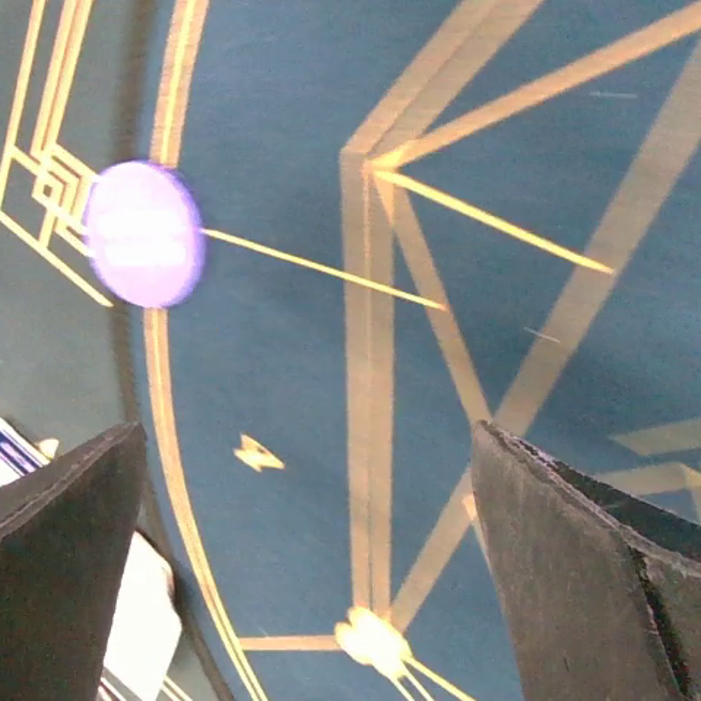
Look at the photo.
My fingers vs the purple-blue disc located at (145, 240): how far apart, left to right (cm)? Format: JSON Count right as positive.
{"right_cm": -5.1}
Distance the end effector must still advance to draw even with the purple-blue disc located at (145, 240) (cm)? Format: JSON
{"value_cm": 8.5}
